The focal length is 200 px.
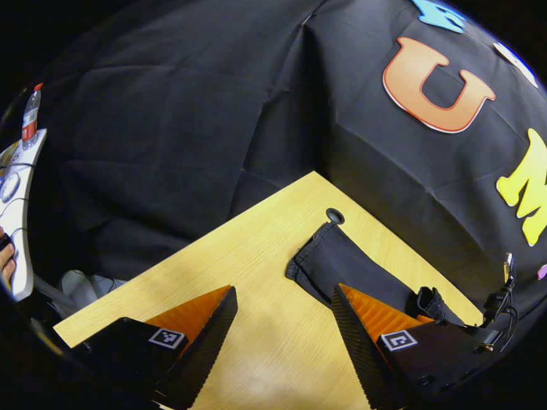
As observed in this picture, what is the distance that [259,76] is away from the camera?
0.470 meters

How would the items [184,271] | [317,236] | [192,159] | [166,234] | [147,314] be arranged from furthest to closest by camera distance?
[166,234] → [192,159] → [317,236] → [184,271] → [147,314]

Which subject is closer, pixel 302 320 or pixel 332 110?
pixel 302 320

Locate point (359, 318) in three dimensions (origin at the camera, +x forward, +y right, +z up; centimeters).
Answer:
(8.8, 4.7, -7.3)

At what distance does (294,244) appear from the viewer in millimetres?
350

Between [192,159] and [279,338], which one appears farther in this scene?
[192,159]

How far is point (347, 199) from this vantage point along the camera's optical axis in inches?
22.64

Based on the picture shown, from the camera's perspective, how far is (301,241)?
36.2 cm

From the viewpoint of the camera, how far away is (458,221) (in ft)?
1.276

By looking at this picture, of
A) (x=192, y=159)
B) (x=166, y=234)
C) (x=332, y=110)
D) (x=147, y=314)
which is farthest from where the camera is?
(x=166, y=234)

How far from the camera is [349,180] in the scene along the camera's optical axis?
0.559m

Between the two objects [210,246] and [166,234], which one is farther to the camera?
[166,234]

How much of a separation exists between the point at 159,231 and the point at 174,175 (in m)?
0.348

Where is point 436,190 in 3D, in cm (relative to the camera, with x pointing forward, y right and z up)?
(40.8, 43.8, 4.8)

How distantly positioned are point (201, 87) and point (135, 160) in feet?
1.115

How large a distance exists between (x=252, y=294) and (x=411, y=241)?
1.761ft

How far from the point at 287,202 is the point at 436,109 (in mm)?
481

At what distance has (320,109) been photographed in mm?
498

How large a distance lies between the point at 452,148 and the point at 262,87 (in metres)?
0.566

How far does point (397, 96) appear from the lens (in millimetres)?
369

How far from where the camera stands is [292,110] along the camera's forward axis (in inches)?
21.35

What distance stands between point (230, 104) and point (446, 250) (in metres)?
0.846

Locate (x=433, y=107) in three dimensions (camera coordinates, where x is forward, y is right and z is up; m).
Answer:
(0.327, 0.397, 0.294)
